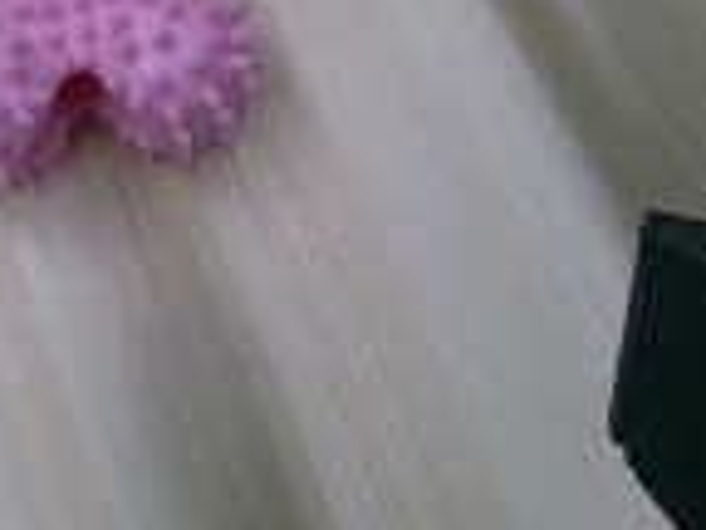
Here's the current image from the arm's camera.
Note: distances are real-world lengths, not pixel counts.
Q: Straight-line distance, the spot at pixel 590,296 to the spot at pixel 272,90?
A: 6.3 cm
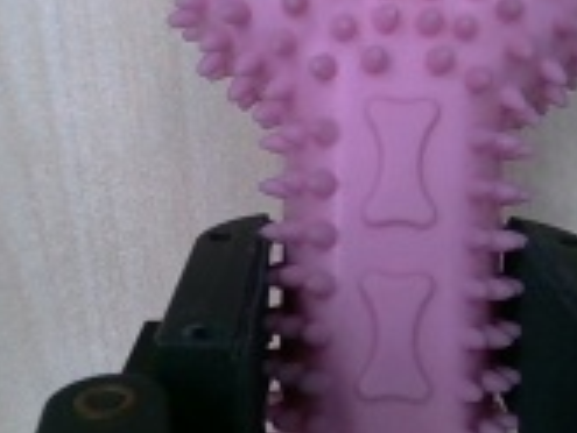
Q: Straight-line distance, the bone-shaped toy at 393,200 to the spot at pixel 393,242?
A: 0.4 cm
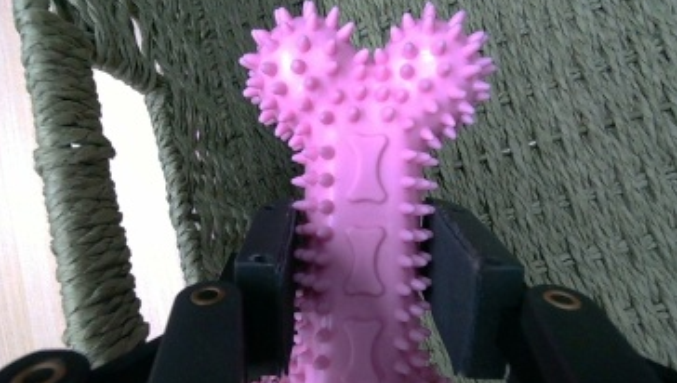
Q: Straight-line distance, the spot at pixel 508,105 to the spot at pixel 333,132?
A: 13.1 cm
